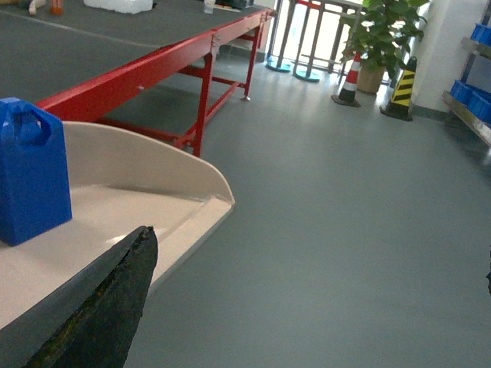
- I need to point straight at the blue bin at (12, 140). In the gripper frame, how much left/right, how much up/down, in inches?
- 7.5 inches to the left; 2.4 inches down
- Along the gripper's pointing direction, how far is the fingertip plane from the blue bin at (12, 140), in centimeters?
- 14.4 centimeters
